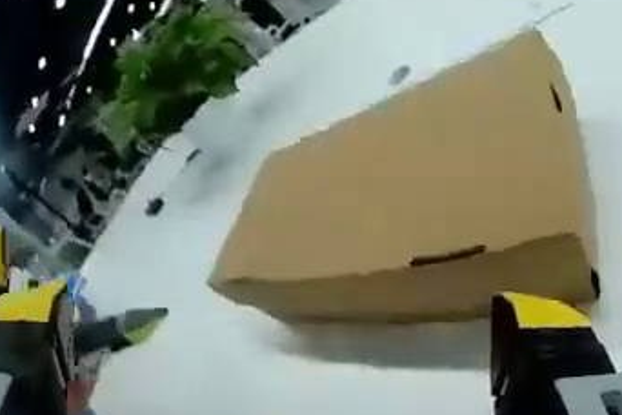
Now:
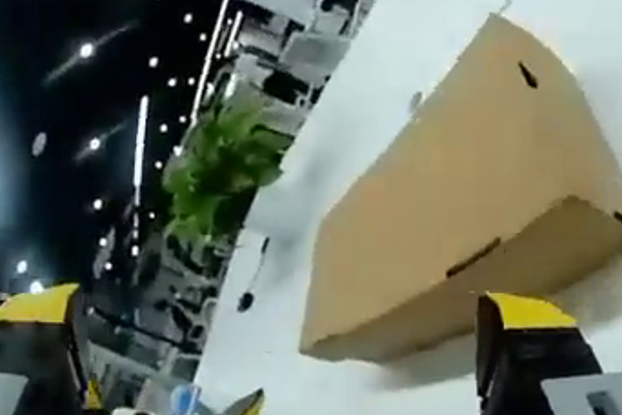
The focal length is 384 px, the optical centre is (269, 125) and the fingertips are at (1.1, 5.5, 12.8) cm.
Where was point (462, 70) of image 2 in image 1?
[480, 67]
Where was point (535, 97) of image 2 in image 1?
[554, 121]
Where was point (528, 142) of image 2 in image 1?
[537, 163]
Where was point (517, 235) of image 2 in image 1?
[502, 250]
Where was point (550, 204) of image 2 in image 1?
[547, 233]
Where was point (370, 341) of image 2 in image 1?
[287, 298]
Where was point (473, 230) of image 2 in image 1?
[447, 230]
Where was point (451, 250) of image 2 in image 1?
[420, 241]
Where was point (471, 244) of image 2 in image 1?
[448, 243]
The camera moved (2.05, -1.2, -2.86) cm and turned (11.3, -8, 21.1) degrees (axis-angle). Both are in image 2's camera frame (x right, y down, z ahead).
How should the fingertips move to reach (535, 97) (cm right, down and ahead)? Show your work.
Same point in image 1: (554, 121)
Lens distortion: too large to triangulate
Depth ≈ 15.3 cm
Right of the camera ≈ 12.9 cm
Down from the camera ≈ -1.3 cm
Offset = (right, down, depth) - fingertips = (12.9, -1.3, 15.3) - (1.1, 5.5, 12.8) = (11.8, -6.8, 2.5) cm
Would closing now pinch that exact spot? no
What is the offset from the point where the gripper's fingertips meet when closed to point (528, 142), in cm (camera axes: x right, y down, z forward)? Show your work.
Same point in image 1: (537, 163)
Lens distortion: too large to triangulate
Depth ≈ 14.9 cm
Right of the camera ≈ 12.0 cm
Down from the camera ≈ 0.8 cm
Offset = (right, down, depth) - fingertips = (12.0, 0.8, 14.9) - (1.1, 5.5, 12.8) = (10.9, -4.7, 2.1) cm
Would closing now pinch that exact spot? no
